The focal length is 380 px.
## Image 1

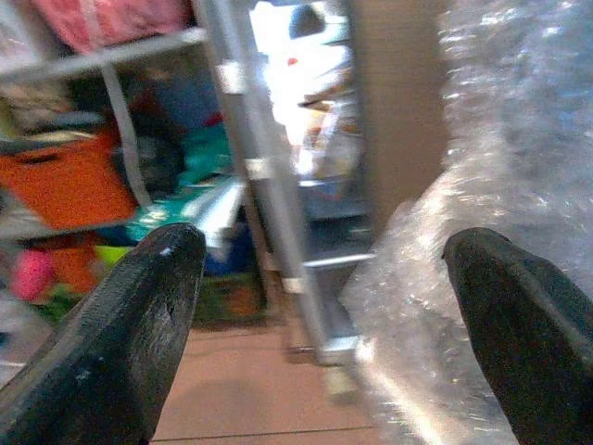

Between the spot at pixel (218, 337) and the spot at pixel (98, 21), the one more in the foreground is the spot at pixel (98, 21).
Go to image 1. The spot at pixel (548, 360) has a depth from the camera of 6.3 centimetres.
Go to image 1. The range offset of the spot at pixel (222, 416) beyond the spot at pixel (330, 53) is 22.4 centimetres.
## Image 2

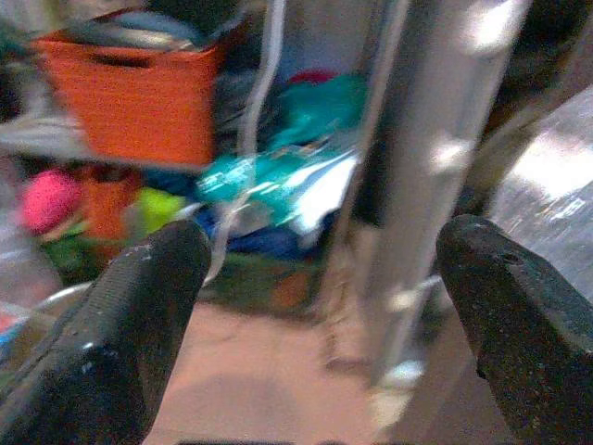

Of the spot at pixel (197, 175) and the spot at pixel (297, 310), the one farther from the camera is the spot at pixel (297, 310).
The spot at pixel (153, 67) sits 55.2 centimetres from the camera.
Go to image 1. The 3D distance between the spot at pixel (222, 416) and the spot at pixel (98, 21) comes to 85.0 centimetres.
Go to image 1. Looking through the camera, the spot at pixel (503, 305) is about 7.5 centimetres away.
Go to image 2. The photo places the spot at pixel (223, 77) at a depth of 58.0 centimetres.
